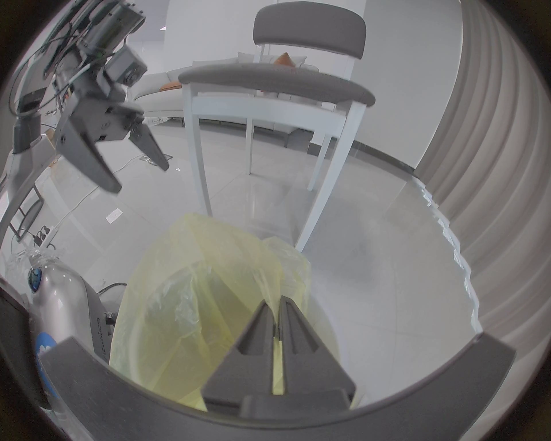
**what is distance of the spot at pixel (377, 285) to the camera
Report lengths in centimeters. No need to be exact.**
43 cm

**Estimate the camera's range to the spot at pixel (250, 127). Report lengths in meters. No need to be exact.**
0.59 m

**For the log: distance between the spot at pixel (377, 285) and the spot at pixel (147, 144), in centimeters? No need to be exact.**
67 cm

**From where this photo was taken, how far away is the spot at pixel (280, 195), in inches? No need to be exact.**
27 in

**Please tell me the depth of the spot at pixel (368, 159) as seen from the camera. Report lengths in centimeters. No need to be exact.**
136 cm

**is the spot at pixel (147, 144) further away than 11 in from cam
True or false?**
False

